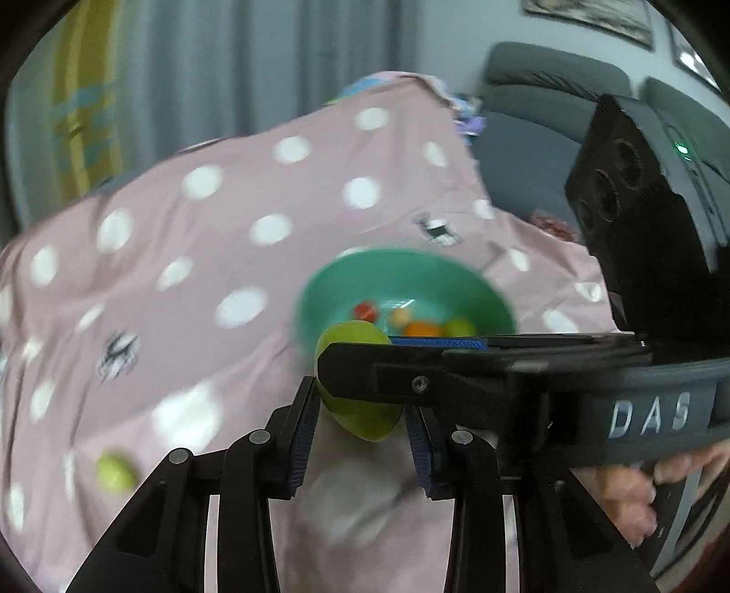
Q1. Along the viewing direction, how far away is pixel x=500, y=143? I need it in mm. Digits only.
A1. 605

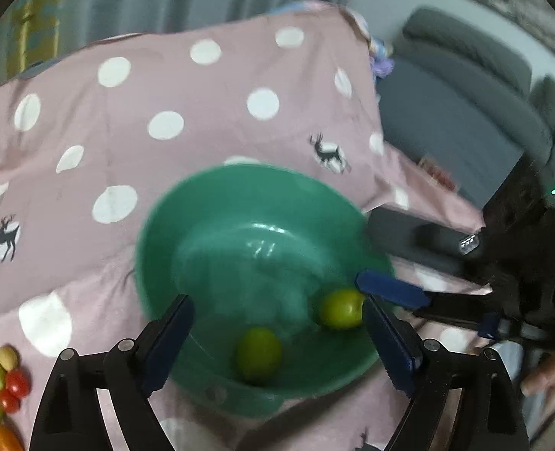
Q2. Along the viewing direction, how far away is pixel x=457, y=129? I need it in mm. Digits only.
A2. 460

